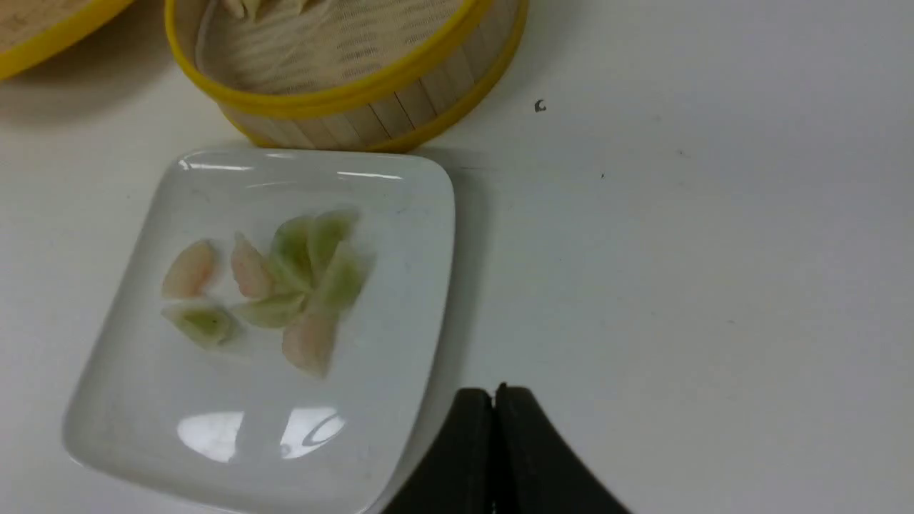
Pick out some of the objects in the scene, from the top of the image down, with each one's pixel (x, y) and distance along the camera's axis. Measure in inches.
round bamboo steamer basket: [390, 76]; 15.6 in
green dumpling: [327, 230]; 17.0 in
green dumpling: [289, 260]; 16.6 in
green dumpling: [344, 278]; 16.4 in
green dumpling: [278, 310]; 16.4 in
green dumpling: [208, 326]; 17.1 in
white square plate: [237, 427]; 15.9 in

